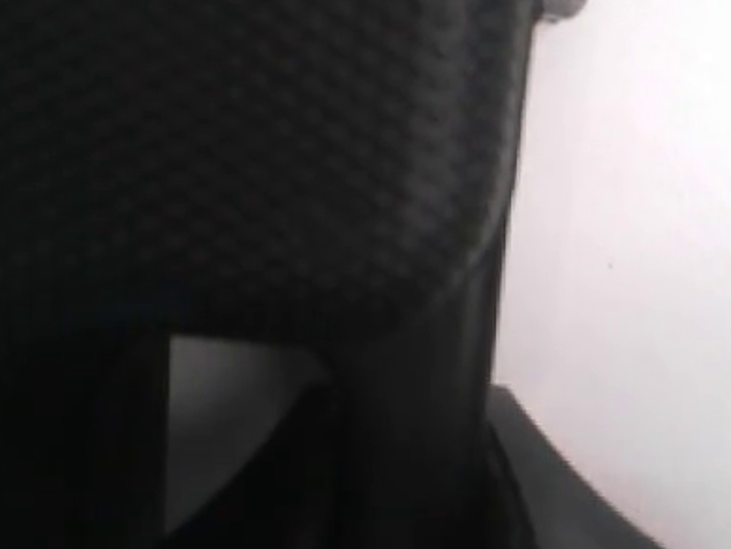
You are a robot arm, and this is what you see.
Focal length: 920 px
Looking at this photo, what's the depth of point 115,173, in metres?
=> The camera is 0.067 m from point 115,173.
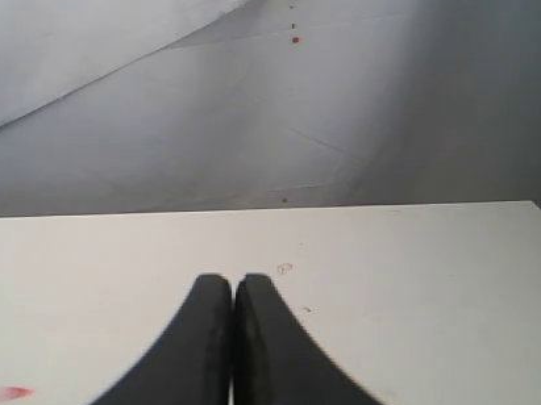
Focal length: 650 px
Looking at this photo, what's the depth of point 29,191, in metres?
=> The camera is 0.946 m from point 29,191.
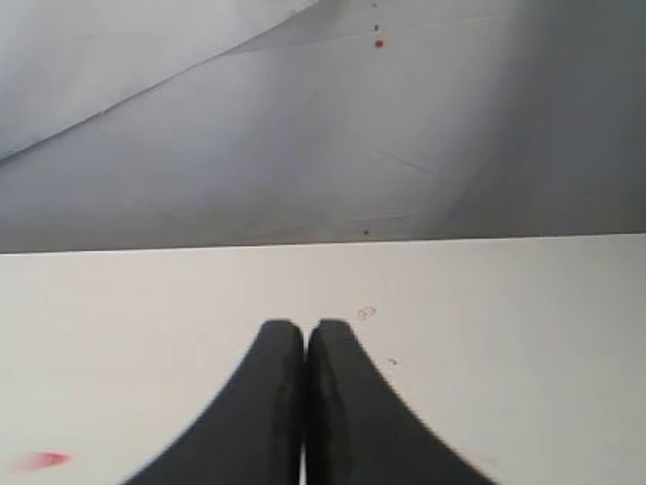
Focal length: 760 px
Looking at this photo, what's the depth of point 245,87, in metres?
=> The camera is 0.890 m from point 245,87.
